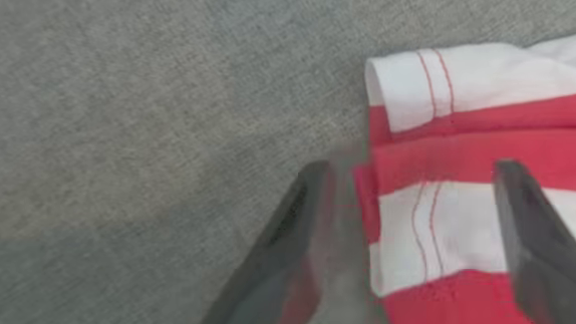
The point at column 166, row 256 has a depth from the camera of 14.3 cm.
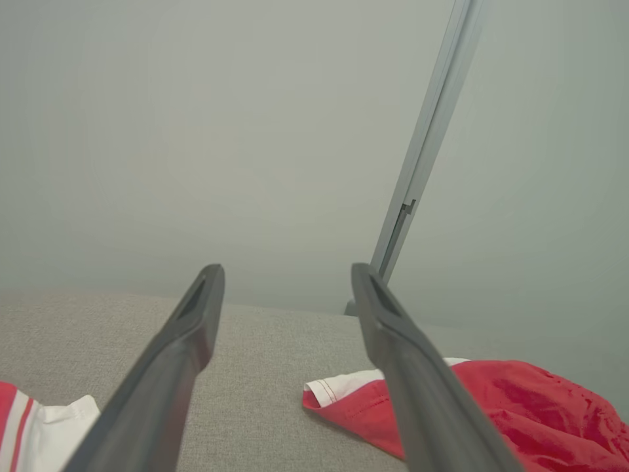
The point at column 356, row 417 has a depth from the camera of 27.5 cm.
